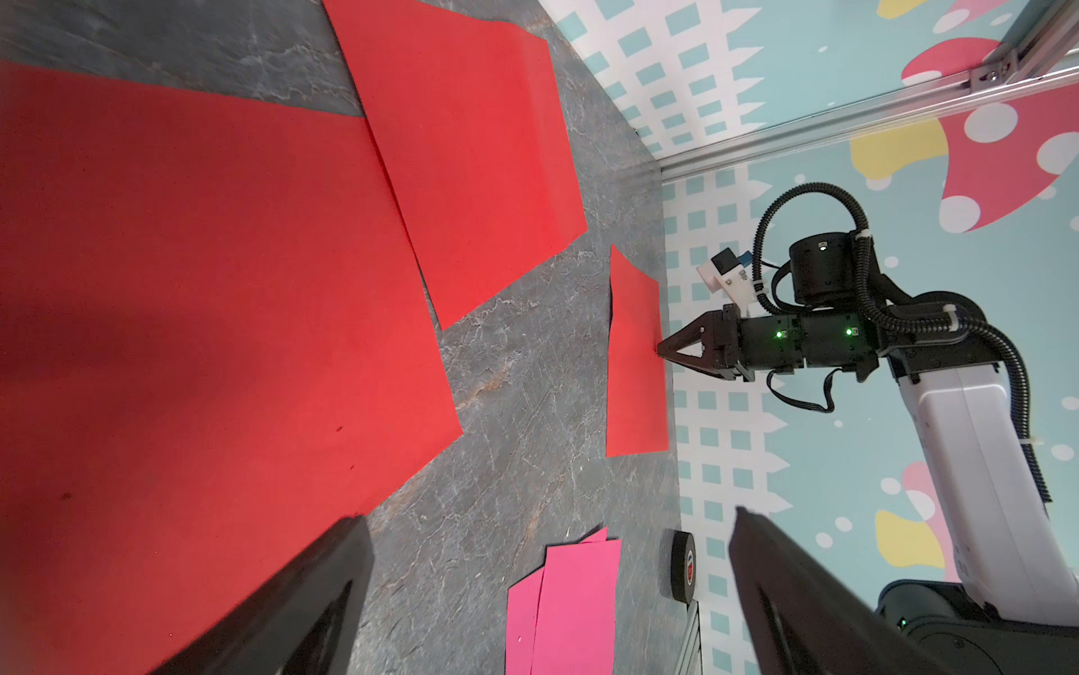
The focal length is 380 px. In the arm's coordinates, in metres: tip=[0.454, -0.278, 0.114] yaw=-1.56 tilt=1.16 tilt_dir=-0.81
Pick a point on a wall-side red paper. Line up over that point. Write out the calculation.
Wall-side red paper: at (226, 399)
Going straight down, the gripper lands at: (329, 499)
Error right in the image ≈ -0.037 m
Error up in the image ≈ 0.033 m
Image right, in the arm's axes = (cos(yaw), sin(yaw)) = (cos(-1.56), sin(-1.56)) = (0.011, -1.000)
Image up, in the arm's axes = (-sin(yaw), cos(yaw)) = (1.000, 0.011)
Move = error right × image right + error up × image up = -0.037 × (0.011, -1.000) + 0.033 × (1.000, 0.011) = (0.033, 0.037) m
Target = tip + move = (0.454, -0.278) + (0.033, 0.037) = (0.487, -0.241) m
Length of the move = √(0.033² + 0.037²) = 0.050 m
Lined up already (within 0.02 m)? 0.050 ≥ 0.02, so no
